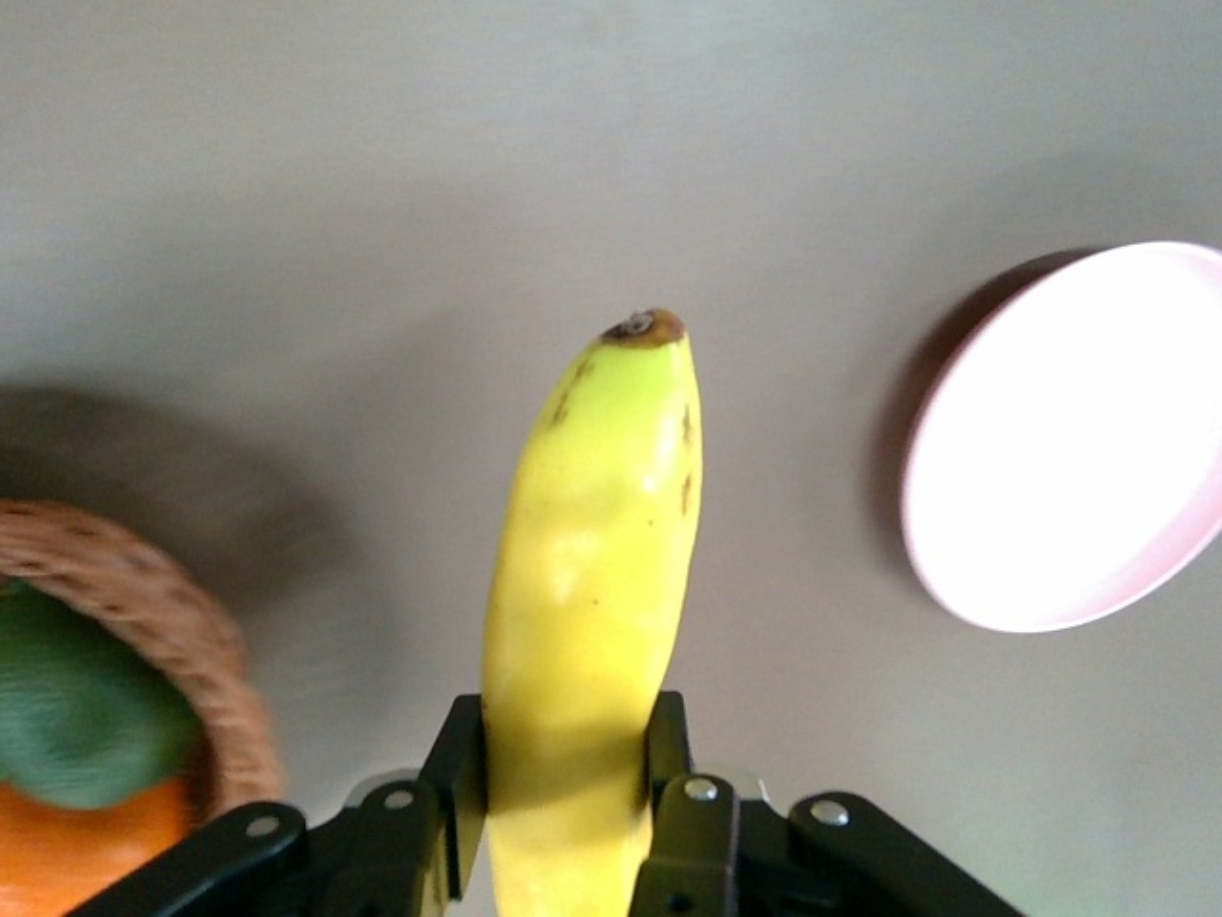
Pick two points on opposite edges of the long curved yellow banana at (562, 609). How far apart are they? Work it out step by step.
Real span: about 3.5 cm
Edge pixels: (491, 599), (676, 627)
Apparent span = sqrt((676 - 491)^2 + (627 - 599)^2) = 187 px
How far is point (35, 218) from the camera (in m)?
0.247
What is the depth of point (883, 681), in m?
0.407
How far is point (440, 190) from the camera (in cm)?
26.9
